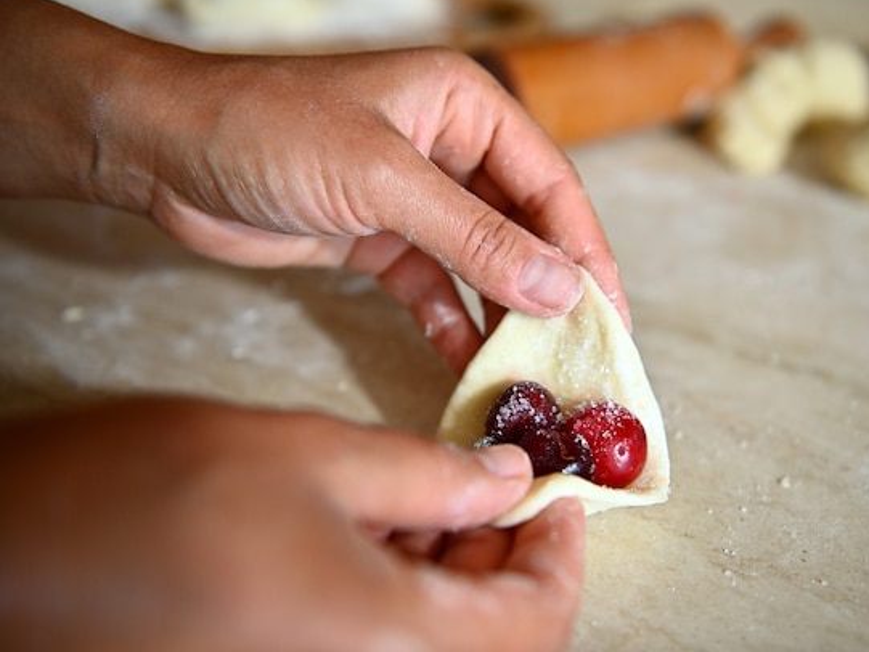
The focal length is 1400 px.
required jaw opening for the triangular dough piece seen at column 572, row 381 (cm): 7
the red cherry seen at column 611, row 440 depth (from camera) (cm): 40
